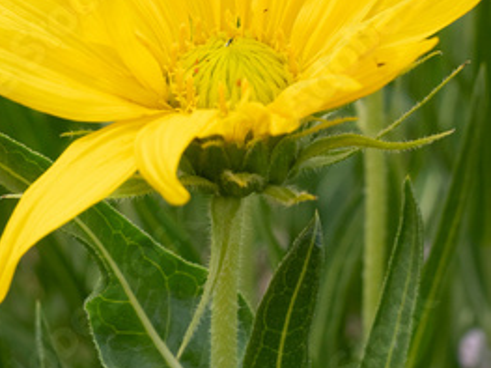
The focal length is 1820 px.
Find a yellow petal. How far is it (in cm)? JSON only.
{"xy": [30, 68], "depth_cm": 26.5}
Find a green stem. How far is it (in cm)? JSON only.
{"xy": [374, 210], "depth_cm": 35.4}
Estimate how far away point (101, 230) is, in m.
0.287
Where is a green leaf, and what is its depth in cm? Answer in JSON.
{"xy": [355, 146], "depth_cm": 26.3}
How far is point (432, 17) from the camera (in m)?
0.261
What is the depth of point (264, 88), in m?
0.278
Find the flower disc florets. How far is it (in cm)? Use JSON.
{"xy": [228, 73], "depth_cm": 28.0}
